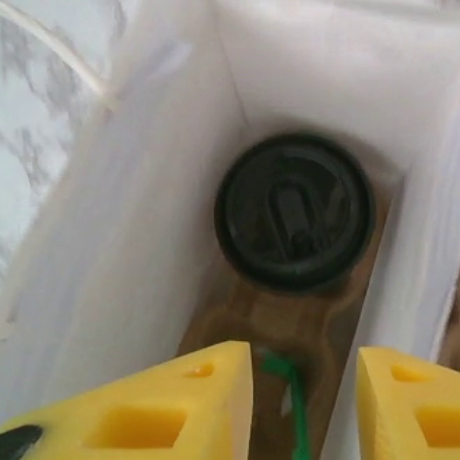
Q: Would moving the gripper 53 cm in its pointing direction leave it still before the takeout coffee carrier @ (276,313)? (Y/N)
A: N
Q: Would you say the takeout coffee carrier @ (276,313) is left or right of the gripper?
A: Confirmed: left.
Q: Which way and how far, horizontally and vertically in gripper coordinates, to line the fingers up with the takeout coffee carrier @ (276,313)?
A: Shift 2.0 cm to the left and 18.2 cm down.
